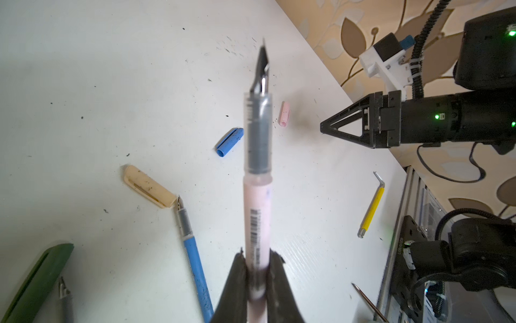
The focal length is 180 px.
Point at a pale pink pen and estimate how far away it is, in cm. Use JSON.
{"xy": [258, 100], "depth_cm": 6.0}
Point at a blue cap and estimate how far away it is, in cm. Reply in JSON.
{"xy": [235, 135], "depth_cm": 26.9}
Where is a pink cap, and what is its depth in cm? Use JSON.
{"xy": [285, 106], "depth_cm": 37.0}
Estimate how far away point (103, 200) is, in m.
0.175
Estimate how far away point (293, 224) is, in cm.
26.9
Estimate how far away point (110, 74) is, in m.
0.226
